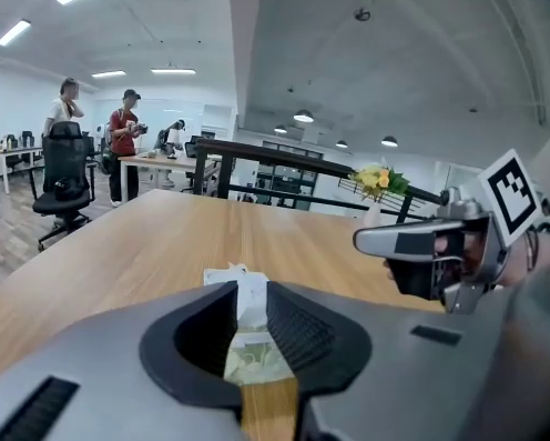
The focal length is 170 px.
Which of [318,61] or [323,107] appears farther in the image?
[323,107]

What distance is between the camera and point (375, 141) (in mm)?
5708

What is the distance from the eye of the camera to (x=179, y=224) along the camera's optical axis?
0.418 metres

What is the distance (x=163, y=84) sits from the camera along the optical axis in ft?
11.236

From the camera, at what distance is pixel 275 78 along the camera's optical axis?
3663mm

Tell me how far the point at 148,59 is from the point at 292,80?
420.2 centimetres

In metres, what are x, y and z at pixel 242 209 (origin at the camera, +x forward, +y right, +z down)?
(0.650, -0.128, -0.043)

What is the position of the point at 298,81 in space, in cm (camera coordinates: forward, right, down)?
(371.4, 76.7, -376.3)

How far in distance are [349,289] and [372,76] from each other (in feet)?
15.788

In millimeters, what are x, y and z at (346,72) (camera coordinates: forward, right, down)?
(3000, 1831, -3415)

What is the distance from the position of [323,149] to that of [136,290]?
8.109m

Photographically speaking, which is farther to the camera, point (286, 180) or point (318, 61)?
point (286, 180)

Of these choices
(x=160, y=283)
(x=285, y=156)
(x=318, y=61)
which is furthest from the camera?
(x=318, y=61)

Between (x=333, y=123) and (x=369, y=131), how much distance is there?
150.1 centimetres

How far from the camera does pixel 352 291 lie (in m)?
0.331

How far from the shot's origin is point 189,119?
423.4 centimetres

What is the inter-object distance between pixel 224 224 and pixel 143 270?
0.885 ft

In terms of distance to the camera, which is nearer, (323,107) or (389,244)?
(389,244)

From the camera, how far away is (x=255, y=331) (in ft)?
0.459

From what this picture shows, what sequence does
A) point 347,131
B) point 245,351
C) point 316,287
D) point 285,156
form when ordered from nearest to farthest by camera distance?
point 245,351, point 316,287, point 285,156, point 347,131

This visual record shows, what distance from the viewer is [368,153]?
6.386 m

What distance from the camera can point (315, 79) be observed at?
3.496 meters

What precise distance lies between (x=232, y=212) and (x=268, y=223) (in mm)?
140
